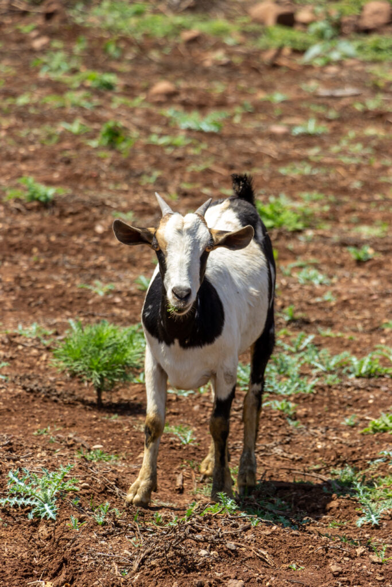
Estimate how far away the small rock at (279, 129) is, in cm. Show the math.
Opposite edges: (269, 129), (288, 130)
True size ≈ 35.7 cm
Apparent size = √((288 − 269)² + (130 − 129)²) = 19 px
Focal length ≈ 1440 px
Distance = focal length × true size / apparent size = 1440 × 35.7 / 19 = 2705.7 cm
